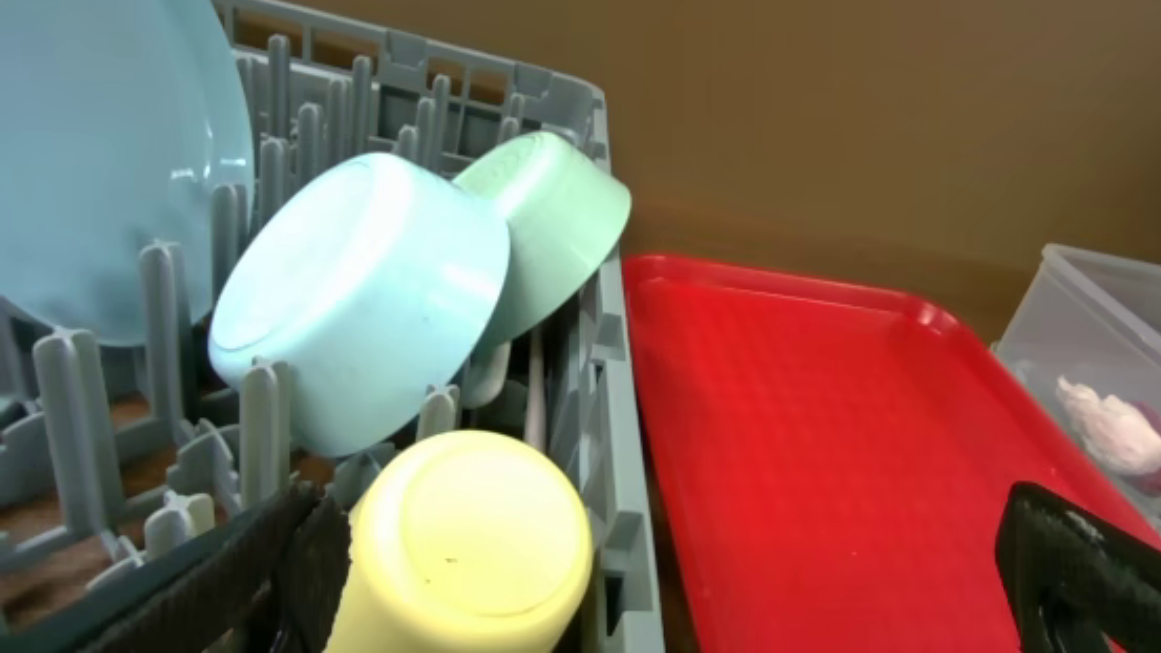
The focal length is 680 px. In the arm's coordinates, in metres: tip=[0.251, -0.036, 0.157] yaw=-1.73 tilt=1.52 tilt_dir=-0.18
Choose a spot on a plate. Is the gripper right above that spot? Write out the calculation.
Plate: at (122, 108)
Spot straight below the gripper: below the picture
Gap right in the picture ≈ -0.220 m
Gap up in the picture ≈ 0.214 m
Picture right, in the arm's axes = (cos(yaw), sin(yaw)) = (cos(-1.73), sin(-1.73)) = (-0.159, -0.987)
Picture up, in the arm's axes = (-sin(yaw), cos(yaw)) = (0.987, -0.159)
Move = gap right · picture right + gap up · picture up = -0.220 · (-0.159, -0.987) + 0.214 · (0.987, -0.159) = (0.246, 0.183) m
New position = tip + move = (0.251, -0.036) + (0.246, 0.183) = (0.497, 0.147) m
Distance to move = √(0.246² + 0.183²) = 0.307 m
Lined up (within 0.02 m)? 0.307 ≥ 0.02, so no
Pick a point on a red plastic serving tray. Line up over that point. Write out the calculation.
Red plastic serving tray: at (847, 431)
Spot straight below the gripper: below the picture
Gap right in the picture ≈ 0.159 m
Gap up in the picture ≈ 0.242 m
Picture right, in the arm's axes = (cos(yaw), sin(yaw)) = (cos(-1.73), sin(-1.73)) = (-0.159, -0.987)
Picture up, in the arm's axes = (-sin(yaw), cos(yaw)) = (0.987, -0.159)
Move = gap right · picture right + gap up · picture up = 0.159 · (-0.159, -0.987) + 0.242 · (0.987, -0.159) = (0.214, -0.195) m
New position = tip + move = (0.251, -0.036) + (0.214, -0.195) = (0.465, -0.231) m
Distance to move = √(0.214² + (-0.195)²) = 0.290 m
Lined up before the move (within 0.02 m)? 0.290 ≥ 0.02, so no
